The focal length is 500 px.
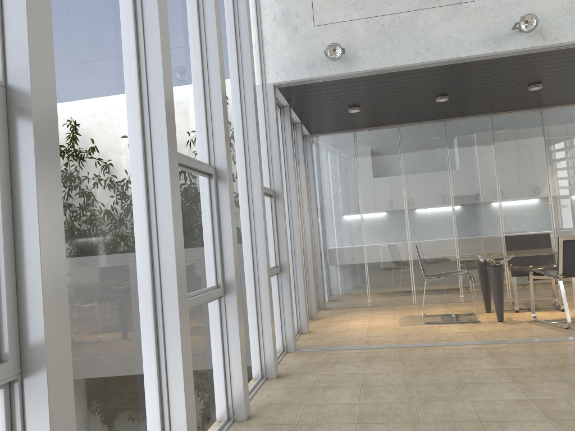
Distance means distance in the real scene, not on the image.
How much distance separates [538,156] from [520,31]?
9.85ft

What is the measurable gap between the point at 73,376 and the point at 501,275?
16.4 ft

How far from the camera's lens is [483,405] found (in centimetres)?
305

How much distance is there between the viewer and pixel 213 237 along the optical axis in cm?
315

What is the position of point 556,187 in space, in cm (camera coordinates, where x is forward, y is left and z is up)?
(706, -382, 40)

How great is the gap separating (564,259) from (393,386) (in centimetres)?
260

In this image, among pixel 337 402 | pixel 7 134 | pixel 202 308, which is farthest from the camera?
pixel 337 402

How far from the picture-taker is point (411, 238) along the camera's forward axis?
745 cm

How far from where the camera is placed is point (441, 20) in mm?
4760

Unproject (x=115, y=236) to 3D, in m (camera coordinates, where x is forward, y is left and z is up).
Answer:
(1.99, 0.69, -0.08)

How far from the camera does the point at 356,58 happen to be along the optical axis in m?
4.90

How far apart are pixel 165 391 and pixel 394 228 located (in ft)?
18.7

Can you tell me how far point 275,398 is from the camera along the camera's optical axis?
11.5 ft

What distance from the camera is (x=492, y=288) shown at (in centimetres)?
561

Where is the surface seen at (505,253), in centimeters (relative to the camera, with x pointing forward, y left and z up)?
(591, -258, -45)

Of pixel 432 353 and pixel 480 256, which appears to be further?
pixel 480 256

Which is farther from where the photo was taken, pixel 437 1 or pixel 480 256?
pixel 480 256

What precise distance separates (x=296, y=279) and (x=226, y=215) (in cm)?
281

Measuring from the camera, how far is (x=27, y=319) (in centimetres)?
137

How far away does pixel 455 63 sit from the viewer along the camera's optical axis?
4879 millimetres

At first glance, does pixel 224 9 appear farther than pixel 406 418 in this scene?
Yes

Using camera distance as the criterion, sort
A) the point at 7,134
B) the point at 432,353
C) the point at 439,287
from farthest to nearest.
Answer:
the point at 439,287
the point at 432,353
the point at 7,134

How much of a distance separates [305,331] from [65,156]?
4.49m
